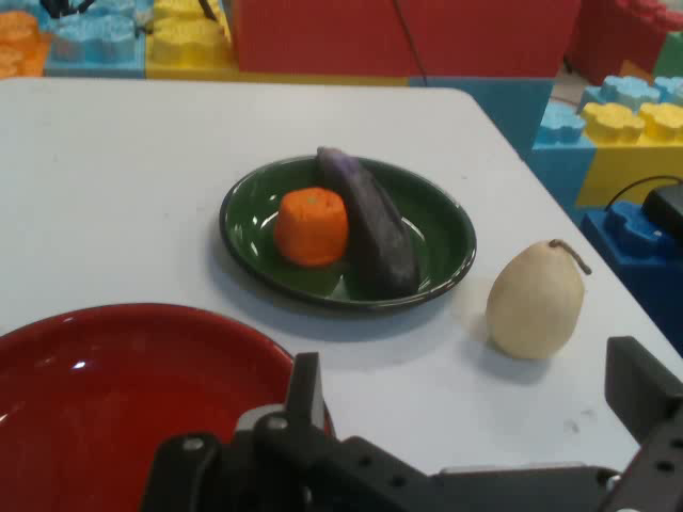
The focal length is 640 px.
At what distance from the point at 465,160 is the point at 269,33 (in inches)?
18.77

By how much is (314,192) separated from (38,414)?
27.1 centimetres

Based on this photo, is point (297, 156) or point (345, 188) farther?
point (297, 156)

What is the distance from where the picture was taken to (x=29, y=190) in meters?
0.59

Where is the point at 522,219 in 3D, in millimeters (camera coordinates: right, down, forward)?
(184, -37, 661)

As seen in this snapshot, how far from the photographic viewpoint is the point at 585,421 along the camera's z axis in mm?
460

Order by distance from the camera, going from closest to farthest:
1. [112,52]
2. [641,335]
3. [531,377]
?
1. [531,377]
2. [641,335]
3. [112,52]

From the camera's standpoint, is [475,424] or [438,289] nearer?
[475,424]

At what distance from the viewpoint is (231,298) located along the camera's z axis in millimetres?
514

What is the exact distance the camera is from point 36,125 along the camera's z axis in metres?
0.68

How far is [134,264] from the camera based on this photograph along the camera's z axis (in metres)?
0.53

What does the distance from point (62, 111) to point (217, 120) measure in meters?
0.17

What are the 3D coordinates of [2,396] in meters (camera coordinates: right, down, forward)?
(-0.210, 0.087, 0.403)

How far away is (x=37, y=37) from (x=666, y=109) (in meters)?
1.32

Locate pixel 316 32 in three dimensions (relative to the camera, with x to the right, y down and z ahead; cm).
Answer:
(-4.3, -36.8, 106.9)

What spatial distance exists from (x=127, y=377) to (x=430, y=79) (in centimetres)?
89.1

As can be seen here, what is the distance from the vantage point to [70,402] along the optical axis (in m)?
0.41

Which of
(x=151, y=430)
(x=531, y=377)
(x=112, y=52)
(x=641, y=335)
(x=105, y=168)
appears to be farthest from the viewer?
(x=112, y=52)

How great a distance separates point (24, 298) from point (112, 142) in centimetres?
24.2

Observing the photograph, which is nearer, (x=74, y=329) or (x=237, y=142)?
(x=74, y=329)

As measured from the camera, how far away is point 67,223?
563 mm

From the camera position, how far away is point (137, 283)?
515 mm

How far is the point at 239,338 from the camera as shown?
17.29 inches
